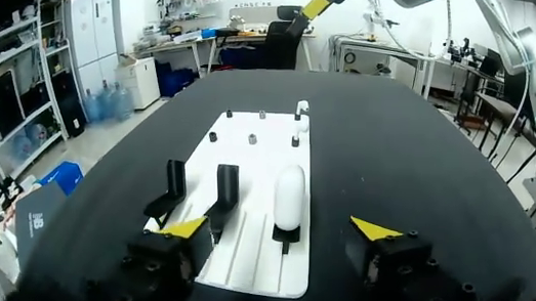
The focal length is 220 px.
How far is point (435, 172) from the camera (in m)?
0.256
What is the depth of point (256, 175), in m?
0.247
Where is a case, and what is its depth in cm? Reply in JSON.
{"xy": [289, 197], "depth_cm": 15.7}
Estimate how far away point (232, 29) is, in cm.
236.9
